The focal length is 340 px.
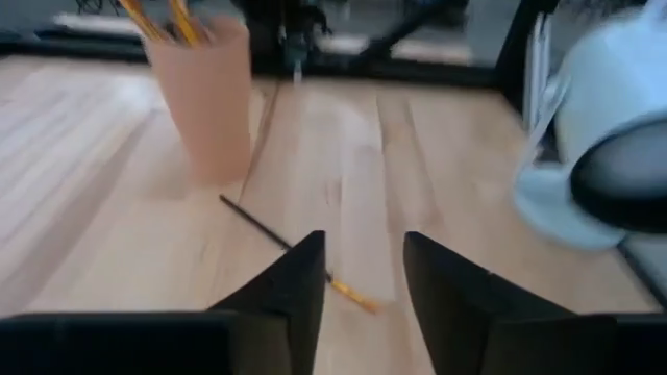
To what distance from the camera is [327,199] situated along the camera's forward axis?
31.3 centimetres

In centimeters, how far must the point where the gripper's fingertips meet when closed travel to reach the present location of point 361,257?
16.1

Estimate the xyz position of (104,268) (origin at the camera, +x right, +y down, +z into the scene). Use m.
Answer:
(-0.168, 0.056, 0.243)

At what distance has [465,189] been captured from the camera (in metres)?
0.340

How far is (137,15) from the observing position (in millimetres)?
209

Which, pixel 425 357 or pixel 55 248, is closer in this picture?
pixel 425 357

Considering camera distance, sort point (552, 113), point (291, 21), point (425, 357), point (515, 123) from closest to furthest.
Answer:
point (425, 357)
point (552, 113)
point (515, 123)
point (291, 21)

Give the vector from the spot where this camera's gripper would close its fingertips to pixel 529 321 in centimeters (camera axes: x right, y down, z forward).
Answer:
(2.2, 0.2, -5.5)

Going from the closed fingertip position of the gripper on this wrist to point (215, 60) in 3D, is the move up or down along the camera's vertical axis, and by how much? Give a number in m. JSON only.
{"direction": "up", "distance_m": 0.111}

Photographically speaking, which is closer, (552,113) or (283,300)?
(283,300)

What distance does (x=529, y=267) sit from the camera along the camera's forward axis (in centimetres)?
27.3

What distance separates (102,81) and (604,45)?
0.554m

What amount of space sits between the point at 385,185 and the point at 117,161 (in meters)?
0.265

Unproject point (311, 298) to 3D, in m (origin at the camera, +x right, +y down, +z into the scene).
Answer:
(-0.006, 0.026, 0.080)

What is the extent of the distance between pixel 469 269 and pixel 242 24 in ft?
0.858

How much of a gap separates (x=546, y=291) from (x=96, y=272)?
335 mm

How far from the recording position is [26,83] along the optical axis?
0.427 metres

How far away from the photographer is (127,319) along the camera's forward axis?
0.036 m

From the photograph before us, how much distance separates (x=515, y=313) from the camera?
0.058 meters

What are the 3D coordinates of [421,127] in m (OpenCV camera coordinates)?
(0.107, -0.079, 0.421)

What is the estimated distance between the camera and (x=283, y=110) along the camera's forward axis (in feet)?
1.389

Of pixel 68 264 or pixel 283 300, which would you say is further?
pixel 68 264

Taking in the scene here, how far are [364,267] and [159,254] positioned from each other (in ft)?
0.511

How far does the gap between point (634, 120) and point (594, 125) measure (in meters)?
0.024

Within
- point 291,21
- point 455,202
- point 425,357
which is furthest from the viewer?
point 291,21

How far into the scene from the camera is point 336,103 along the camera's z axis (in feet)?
1.467

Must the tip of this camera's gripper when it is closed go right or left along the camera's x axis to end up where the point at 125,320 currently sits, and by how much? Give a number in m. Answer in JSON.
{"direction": "left", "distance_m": 0.033}
